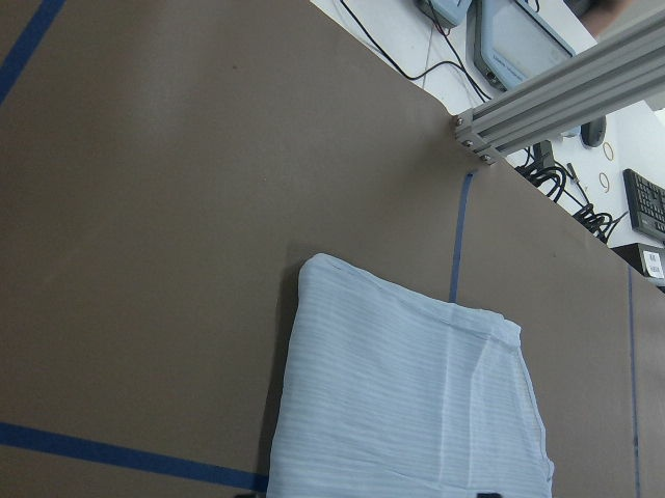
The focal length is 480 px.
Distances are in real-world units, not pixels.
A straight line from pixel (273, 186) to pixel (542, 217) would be 41 centimeters long.
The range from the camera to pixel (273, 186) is 38 centimeters.
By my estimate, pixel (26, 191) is 27 centimeters from the camera.
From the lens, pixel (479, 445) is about 45 centimeters away.
